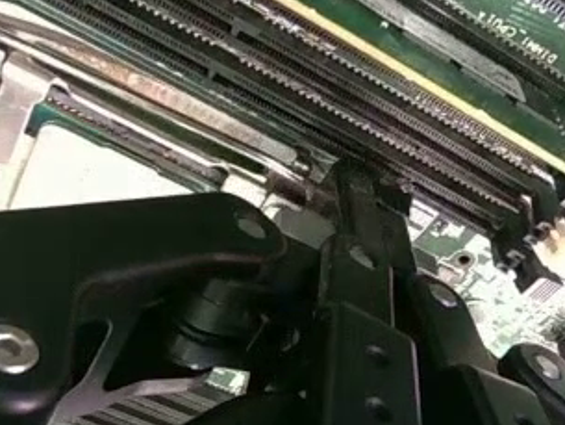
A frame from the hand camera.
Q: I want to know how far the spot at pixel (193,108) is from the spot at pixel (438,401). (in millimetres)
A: roughly 81 mm
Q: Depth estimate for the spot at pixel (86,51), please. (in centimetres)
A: roughly 14.6 cm
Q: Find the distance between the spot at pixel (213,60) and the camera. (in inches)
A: roughly 5.6 in
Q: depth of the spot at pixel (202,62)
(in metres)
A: roughly 0.144 m
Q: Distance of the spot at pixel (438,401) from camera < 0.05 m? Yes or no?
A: no
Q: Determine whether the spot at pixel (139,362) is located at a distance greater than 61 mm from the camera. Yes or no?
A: yes
